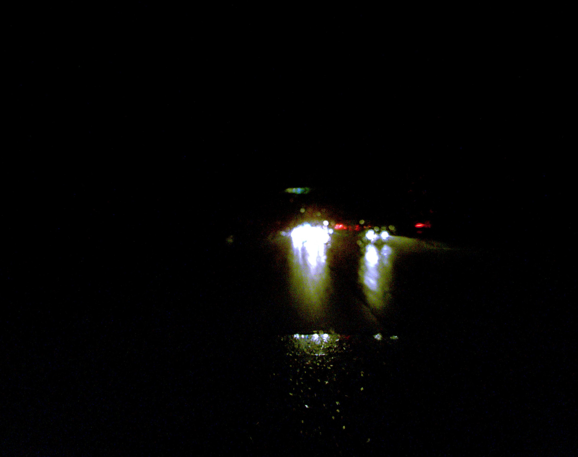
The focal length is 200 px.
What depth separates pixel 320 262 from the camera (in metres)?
9.61

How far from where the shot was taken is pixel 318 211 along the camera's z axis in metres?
2.85

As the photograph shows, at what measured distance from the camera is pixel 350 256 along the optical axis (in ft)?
37.1

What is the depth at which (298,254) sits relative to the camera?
12930 millimetres

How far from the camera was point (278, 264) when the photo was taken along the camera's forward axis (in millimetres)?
9347

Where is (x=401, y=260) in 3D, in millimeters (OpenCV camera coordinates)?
(5218, 1388, 9552)

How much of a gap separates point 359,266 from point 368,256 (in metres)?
3.07

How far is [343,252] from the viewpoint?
13483 mm

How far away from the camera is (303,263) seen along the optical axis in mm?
9612

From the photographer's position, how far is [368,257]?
10.9 meters

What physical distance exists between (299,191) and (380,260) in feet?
41.3

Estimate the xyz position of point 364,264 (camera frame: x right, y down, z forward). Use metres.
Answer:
(3.22, 1.46, 8.87)

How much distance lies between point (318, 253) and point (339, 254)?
4.70 ft

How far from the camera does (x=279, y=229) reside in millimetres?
57905

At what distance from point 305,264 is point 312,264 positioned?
1.03 ft

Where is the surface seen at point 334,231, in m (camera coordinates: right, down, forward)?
(12.54, 0.31, 57.41)
